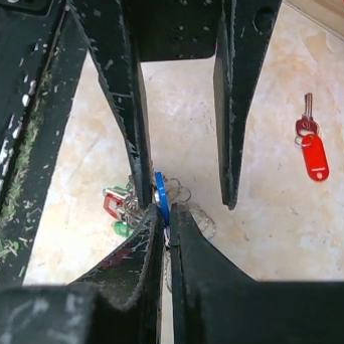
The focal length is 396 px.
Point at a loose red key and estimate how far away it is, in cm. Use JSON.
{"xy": [314, 156], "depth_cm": 39.2}
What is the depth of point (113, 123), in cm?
38.6
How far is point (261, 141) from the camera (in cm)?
39.4
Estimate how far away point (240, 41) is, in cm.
14.0
